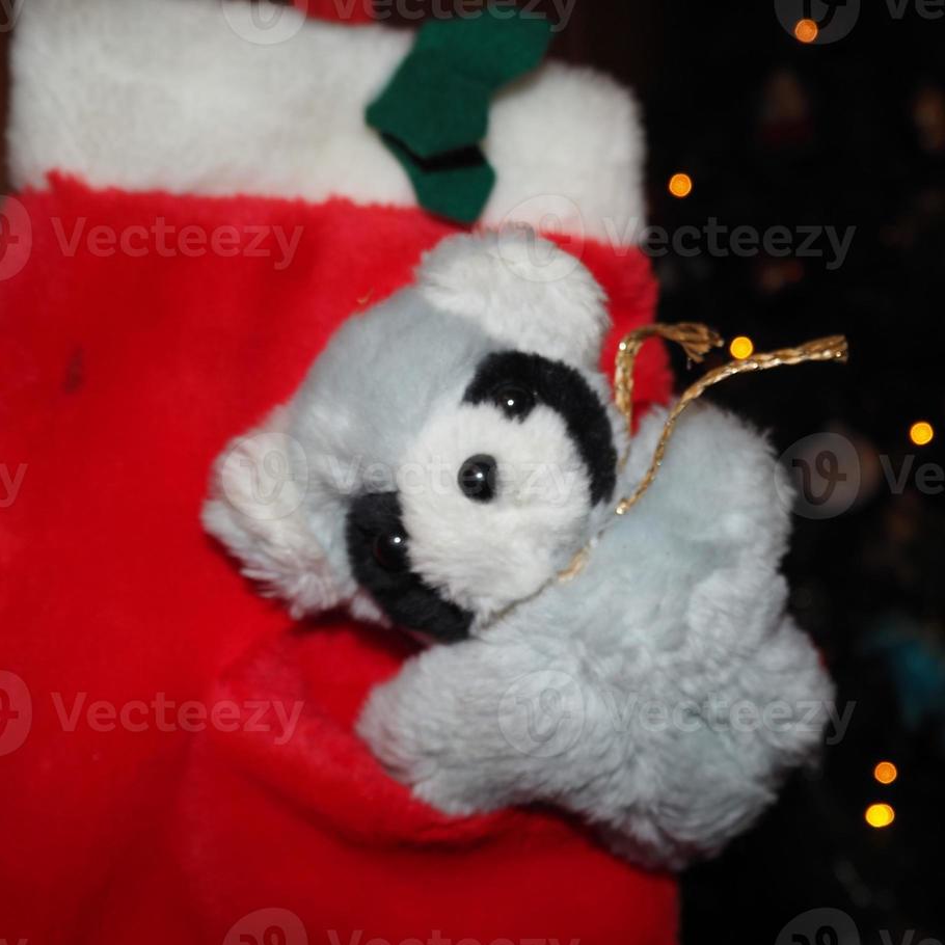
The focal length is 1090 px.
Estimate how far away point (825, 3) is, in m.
0.469
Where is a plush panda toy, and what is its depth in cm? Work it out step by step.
Location: (535, 561)
Endpoints: (340, 332), (758, 810)
Apparent span = √((758 - 340)² + (810 - 332)²) = 635 px
Real span ≈ 12.6 cm
Distance from the camera = focal length · real span / apparent span = 1090 · 12.6 / 635 = 21.6 cm
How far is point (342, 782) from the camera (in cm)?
23.1
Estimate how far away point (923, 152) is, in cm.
46.2
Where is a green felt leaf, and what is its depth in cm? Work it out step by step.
Location: (455, 103)
Endpoints: (416, 198), (493, 8)
Apparent span = √((493 - 416)² + (198 - 8)²) = 205 px
Real span ≈ 4.9 cm
Distance from the camera = focal length · real span / apparent span = 1090 · 4.9 / 205 = 26.1 cm
